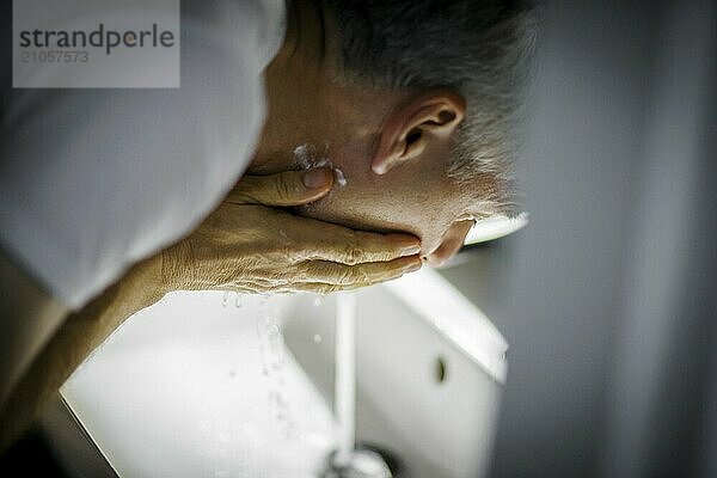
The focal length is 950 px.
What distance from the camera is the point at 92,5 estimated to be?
55 centimetres

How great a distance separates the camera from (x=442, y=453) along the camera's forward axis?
898 millimetres

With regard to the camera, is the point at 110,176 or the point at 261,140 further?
the point at 261,140

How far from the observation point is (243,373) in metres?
1.00

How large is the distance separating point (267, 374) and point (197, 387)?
87 millimetres

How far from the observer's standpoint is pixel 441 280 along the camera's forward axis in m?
0.90

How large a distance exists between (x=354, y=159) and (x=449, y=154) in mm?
69

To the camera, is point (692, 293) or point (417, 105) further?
point (417, 105)

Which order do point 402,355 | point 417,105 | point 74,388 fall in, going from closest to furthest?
point 417,105 → point 74,388 → point 402,355

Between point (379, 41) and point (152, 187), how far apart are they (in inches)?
7.2

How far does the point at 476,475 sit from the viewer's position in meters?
0.77

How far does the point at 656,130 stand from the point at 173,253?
13.9 inches

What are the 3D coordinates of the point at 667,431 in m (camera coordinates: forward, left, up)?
(0.55, -0.18, -0.11)

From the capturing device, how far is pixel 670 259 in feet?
1.74

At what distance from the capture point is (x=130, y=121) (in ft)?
1.74

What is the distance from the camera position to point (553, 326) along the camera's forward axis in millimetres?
568

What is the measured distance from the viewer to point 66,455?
669mm

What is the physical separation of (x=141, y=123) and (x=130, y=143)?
17 millimetres

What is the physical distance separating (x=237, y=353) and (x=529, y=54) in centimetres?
53

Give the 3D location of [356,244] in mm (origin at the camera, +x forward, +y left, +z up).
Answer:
(741, 1, -4)

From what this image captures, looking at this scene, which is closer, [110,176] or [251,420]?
[110,176]

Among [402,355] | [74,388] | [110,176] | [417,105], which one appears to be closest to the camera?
[110,176]

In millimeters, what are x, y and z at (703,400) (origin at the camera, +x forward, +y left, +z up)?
(542, -196, -92)
